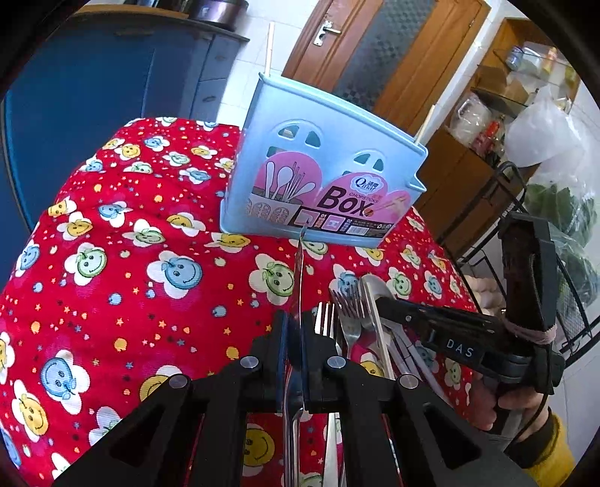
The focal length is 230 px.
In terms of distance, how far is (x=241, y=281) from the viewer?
6.44 inches

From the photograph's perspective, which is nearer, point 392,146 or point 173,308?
point 173,308

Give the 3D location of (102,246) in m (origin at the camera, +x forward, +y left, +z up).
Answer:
(0.132, 0.147, 0.008)

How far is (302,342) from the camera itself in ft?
0.309

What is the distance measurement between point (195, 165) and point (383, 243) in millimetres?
269

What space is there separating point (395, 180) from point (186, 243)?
18.8 centimetres

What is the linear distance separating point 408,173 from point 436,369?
0.193 m

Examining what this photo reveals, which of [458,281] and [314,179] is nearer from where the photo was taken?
[314,179]

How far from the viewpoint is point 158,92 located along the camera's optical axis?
50.8cm

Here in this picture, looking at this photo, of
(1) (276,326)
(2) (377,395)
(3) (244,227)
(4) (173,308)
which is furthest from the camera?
(3) (244,227)

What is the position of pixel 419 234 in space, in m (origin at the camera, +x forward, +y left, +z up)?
(0.369, -0.219, 0.040)

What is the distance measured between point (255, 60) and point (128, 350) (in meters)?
1.421

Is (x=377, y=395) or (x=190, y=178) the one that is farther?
(x=190, y=178)

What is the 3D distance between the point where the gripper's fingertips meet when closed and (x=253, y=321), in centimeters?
4.0

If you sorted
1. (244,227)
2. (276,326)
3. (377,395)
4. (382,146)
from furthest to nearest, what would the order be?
1. (244,227)
2. (382,146)
3. (276,326)
4. (377,395)

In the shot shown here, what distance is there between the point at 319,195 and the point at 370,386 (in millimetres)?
148

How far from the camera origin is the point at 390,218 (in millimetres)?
232

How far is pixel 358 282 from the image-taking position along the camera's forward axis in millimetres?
202

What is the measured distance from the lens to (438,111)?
1002mm

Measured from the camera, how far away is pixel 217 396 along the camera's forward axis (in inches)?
2.39

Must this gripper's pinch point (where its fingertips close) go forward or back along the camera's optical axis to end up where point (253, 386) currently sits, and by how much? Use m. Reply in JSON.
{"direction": "back", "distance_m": 0.059}

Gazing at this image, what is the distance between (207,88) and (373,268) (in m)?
1.143

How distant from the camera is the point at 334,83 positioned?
101.4 cm

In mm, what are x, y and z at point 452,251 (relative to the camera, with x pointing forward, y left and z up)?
(742, -604, 20)

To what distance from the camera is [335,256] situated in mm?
219

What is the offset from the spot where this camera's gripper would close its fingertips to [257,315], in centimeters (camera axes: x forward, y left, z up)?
(2.9, 2.7, -0.7)

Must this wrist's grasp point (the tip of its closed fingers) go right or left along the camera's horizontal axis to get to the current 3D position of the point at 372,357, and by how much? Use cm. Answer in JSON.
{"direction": "right", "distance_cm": 6.3}
